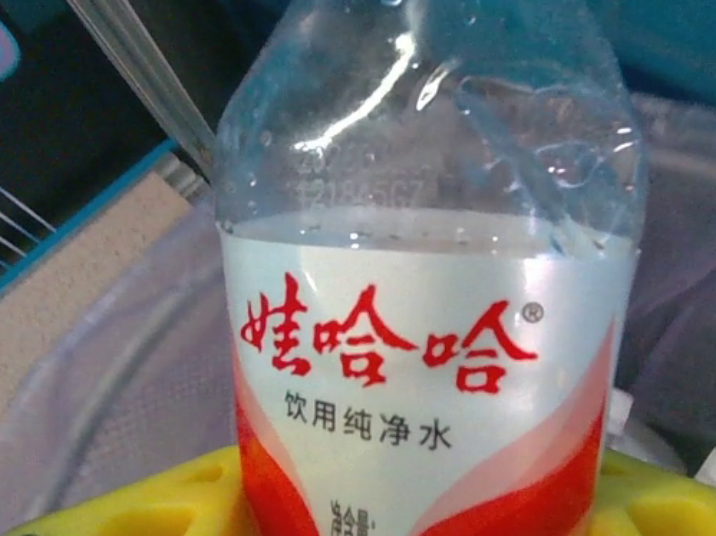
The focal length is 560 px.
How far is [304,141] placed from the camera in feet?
0.23

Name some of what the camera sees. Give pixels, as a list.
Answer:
- clear plastic bottle [425, 391]

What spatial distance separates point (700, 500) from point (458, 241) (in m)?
0.05

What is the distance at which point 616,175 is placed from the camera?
0.210 ft

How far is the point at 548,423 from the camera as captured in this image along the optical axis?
0.194 feet

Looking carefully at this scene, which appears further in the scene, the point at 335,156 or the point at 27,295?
the point at 27,295

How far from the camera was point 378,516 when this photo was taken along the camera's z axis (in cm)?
6.1

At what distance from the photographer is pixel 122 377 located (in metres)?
0.15

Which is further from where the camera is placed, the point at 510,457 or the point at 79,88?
the point at 79,88

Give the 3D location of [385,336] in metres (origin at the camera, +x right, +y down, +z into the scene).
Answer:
(0.003, 0.007, 0.059)

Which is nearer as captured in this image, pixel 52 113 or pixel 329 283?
pixel 329 283

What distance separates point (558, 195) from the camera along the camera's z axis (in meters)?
0.06

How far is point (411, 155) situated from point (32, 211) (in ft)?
1.95

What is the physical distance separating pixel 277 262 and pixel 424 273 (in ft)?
0.06

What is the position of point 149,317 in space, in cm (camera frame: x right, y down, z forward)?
(-5.7, 1.4, 15.7)

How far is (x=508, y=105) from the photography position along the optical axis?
0.217 ft

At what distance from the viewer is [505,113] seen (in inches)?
2.59

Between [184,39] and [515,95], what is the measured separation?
0.45 meters
